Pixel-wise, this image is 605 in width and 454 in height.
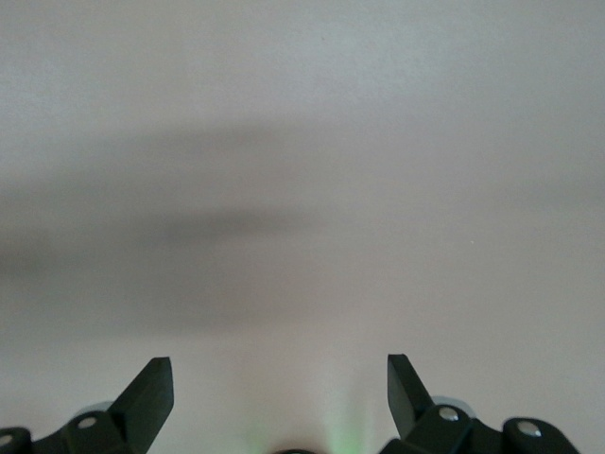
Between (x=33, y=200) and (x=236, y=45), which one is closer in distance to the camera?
(x=236, y=45)

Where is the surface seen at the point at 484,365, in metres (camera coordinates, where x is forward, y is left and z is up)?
(0.588, -0.291, -0.222)

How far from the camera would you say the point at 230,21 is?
0.410 metres

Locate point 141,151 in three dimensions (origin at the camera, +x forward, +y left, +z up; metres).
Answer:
(0.460, 0.207, 0.097)

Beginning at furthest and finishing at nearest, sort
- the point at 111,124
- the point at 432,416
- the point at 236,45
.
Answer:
the point at 111,124 → the point at 236,45 → the point at 432,416

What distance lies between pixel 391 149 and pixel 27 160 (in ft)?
1.520

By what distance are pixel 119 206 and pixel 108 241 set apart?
0.184 feet

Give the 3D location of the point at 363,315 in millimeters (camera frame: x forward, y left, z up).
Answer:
(552, -88, -131)

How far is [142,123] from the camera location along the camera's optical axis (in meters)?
0.448

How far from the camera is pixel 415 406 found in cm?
11.3

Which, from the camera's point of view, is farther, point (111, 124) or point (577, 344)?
point (577, 344)

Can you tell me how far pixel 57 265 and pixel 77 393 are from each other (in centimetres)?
23.7

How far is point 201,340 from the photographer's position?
56.3 centimetres

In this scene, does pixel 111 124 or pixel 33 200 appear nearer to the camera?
pixel 111 124

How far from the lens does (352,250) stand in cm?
51.3

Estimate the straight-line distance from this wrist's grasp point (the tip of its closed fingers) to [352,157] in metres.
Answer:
0.346

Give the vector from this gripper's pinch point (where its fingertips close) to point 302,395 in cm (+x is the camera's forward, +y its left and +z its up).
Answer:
(44.2, -0.6, -21.8)

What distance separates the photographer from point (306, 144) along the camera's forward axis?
1.510ft

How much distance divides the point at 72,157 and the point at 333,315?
1.358ft

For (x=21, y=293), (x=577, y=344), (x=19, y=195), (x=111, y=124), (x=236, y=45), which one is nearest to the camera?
(x=236, y=45)

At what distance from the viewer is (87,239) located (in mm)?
501

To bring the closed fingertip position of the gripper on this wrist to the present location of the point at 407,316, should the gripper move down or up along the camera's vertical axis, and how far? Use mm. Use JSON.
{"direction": "down", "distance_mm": 73}

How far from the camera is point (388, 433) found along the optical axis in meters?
0.640

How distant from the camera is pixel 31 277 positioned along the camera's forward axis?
0.520 metres

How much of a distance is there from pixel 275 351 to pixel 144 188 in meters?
0.310

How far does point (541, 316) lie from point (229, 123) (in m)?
0.538

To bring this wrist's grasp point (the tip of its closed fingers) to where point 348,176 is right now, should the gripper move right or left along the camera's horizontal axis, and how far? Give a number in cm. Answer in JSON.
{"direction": "right", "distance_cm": 6.7}
